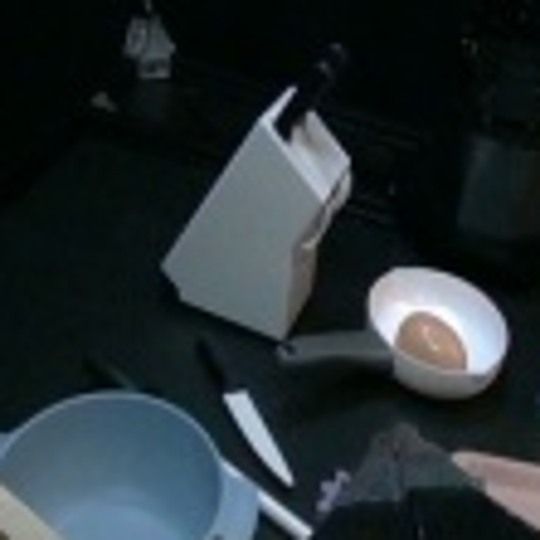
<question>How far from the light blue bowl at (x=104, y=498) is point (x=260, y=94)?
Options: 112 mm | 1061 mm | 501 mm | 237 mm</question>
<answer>501 mm</answer>
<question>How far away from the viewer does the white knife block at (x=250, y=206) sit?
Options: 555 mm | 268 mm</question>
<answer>555 mm</answer>
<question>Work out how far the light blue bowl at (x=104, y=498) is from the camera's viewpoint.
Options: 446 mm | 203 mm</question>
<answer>446 mm</answer>
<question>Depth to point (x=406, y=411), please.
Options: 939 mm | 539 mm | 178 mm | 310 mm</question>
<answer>539 mm</answer>
